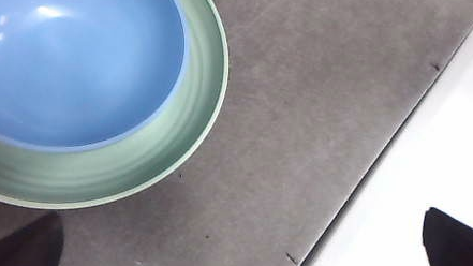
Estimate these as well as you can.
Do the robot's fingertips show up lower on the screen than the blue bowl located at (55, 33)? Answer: Yes.
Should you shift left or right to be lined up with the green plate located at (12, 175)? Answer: Left.
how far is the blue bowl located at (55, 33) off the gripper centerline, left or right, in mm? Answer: 128 mm to the left.
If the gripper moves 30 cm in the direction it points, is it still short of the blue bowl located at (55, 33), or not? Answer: No.
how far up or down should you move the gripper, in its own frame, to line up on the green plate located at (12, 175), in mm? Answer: 69 mm down.
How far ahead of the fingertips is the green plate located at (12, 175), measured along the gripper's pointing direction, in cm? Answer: 15.4 cm.
